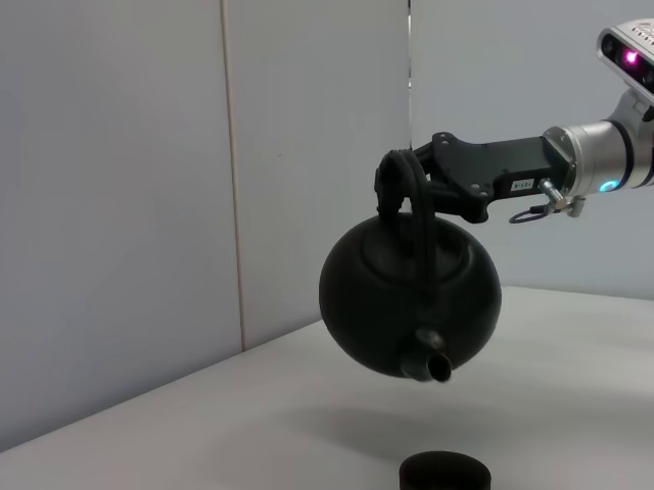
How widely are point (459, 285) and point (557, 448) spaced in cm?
15.2

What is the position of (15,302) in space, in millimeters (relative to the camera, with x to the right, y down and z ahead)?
(-231, 42, 477)

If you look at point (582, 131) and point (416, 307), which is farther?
point (582, 131)

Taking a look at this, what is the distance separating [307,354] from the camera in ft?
2.160

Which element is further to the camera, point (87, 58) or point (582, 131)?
point (87, 58)

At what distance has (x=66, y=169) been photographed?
501 mm

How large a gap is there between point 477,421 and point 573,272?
451 millimetres

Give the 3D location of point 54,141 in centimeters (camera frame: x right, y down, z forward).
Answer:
(-20.7, -8.3, 49.1)

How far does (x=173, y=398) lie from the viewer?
55.8cm

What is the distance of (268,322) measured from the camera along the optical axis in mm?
712

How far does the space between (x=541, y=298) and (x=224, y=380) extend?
459 millimetres

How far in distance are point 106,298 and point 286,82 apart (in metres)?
0.322

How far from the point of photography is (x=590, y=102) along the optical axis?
80.7 centimetres

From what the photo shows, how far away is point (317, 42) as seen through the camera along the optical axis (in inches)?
29.45

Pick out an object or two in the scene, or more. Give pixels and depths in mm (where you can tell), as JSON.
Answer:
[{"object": "handle", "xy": [405, 194]}, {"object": "teacup", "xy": [444, 474], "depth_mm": 379}, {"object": "pale panelled wall", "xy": [152, 204], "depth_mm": 570}, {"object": "teapot", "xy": [409, 306], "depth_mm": 376}]

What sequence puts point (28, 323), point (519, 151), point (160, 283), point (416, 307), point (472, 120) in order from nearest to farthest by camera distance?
point (416, 307) → point (519, 151) → point (28, 323) → point (160, 283) → point (472, 120)

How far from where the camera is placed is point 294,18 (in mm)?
711

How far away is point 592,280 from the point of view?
2.788 feet
